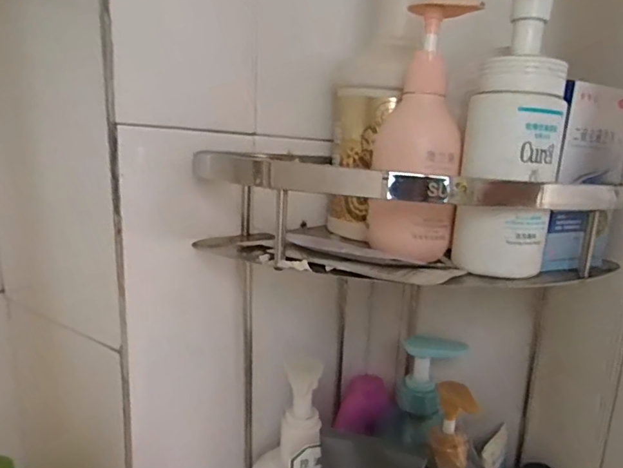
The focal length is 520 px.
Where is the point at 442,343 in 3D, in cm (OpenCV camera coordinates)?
(11.2, 9.4, 42.4)

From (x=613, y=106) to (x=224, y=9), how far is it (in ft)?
0.874

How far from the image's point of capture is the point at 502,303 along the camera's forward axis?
432mm

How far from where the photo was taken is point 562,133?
0.304 metres

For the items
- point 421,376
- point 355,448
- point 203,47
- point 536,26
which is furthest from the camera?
point 421,376

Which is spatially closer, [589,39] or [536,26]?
[536,26]

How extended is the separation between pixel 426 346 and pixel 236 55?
269mm

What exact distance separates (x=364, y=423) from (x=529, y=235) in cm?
26.3

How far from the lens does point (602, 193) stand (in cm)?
30.6

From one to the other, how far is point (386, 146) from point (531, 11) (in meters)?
0.110

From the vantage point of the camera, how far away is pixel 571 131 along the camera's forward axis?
31.0 cm

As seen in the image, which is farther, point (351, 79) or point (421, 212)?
point (351, 79)

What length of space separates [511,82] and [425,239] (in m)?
0.101

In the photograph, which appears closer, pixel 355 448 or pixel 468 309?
pixel 355 448

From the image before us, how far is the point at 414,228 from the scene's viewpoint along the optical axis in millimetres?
316

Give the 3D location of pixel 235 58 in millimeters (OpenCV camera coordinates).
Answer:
(-52, -123, 389)

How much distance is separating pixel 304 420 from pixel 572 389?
8.72 inches

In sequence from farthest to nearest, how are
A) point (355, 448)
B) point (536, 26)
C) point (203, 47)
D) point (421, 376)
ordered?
1. point (421, 376)
2. point (203, 47)
3. point (355, 448)
4. point (536, 26)

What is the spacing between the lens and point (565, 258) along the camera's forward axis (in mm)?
332

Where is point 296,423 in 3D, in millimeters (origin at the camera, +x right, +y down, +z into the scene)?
(-11, 142, 378)

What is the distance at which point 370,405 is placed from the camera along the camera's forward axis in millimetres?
476

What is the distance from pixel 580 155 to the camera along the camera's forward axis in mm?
316

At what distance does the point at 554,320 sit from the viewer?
0.403 meters
